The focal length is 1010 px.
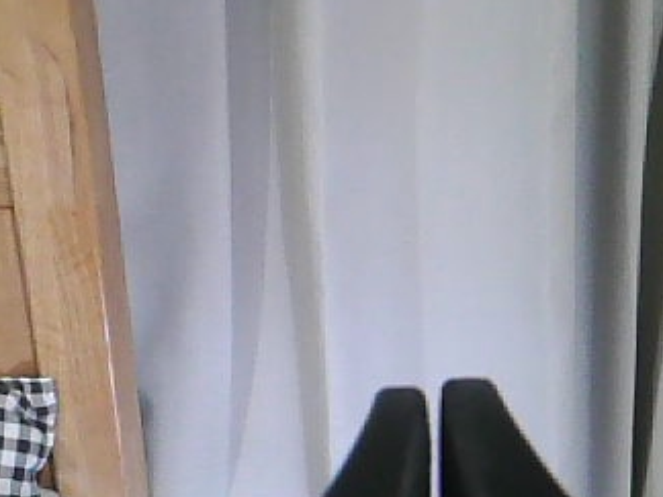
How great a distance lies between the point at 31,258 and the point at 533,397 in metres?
0.456

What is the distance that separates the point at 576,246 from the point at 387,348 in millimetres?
195

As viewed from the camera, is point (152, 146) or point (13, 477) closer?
point (13, 477)

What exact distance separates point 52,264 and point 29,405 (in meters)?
0.122

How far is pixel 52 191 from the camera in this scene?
791 millimetres

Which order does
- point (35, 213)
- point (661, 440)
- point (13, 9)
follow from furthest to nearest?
point (661, 440), point (35, 213), point (13, 9)

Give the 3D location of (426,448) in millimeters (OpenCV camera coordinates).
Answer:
(10, 20, 102)

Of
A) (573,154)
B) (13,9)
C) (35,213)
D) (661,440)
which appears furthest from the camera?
(661,440)

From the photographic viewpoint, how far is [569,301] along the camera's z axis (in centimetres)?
90.8

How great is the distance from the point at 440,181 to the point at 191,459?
351 millimetres

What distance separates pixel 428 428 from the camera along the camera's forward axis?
0.110 meters

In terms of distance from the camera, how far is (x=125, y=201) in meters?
0.920

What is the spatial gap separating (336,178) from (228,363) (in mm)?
225

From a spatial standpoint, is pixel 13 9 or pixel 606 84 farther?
pixel 606 84

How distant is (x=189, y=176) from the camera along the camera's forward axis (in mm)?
928

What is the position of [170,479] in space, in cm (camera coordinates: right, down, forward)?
(-14.7, 21.4, 97.1)

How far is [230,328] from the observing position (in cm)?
96.1

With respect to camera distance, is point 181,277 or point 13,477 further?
point 181,277

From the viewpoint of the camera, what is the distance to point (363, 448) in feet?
0.328

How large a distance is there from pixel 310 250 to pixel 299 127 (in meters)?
0.105

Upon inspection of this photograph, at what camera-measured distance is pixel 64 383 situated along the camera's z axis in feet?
2.797

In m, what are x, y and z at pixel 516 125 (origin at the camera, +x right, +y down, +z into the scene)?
(0.161, -0.107, 0.868)

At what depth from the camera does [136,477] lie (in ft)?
3.021
